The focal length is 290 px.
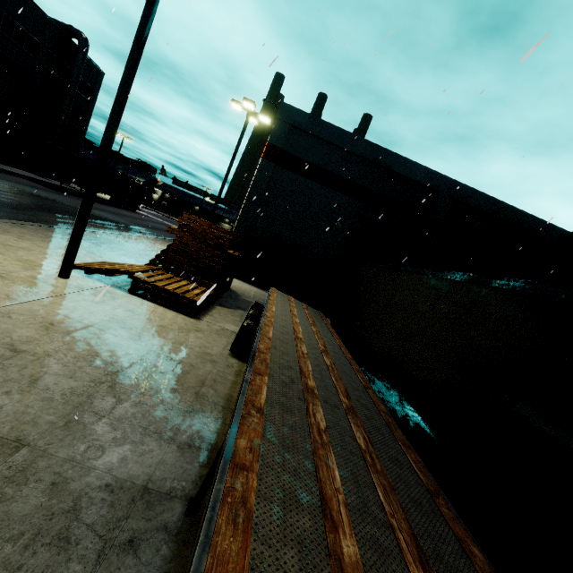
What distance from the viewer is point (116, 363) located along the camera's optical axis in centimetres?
476

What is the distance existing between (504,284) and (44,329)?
25.3 ft

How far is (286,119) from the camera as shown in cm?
1714

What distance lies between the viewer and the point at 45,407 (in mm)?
3389

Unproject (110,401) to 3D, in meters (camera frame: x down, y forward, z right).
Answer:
(1.57, 3.90, -2.40)

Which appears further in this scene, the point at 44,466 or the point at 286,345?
the point at 286,345

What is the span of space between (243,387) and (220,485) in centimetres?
114

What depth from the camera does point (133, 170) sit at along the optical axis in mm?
76062

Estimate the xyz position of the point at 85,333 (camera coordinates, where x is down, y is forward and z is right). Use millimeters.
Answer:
(864, 5266, -3694)

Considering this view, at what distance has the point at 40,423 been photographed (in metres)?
3.18

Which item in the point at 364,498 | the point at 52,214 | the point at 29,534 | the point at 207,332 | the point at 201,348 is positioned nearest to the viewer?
the point at 364,498

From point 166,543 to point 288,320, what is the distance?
429 cm

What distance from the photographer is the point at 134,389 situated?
4320mm

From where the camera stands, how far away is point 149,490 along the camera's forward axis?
2939 mm

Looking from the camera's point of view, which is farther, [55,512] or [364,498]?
[55,512]

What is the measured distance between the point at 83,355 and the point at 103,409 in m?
1.36

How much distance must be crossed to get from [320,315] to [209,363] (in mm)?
4528

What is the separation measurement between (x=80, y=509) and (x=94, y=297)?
5502 mm

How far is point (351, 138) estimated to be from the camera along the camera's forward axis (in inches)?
683

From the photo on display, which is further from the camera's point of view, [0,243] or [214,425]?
[0,243]

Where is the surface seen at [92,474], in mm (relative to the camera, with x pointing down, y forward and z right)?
(1877, 2867, -1940)

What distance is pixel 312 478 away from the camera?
2.01 m

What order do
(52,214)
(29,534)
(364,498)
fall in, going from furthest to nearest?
(52,214)
(29,534)
(364,498)
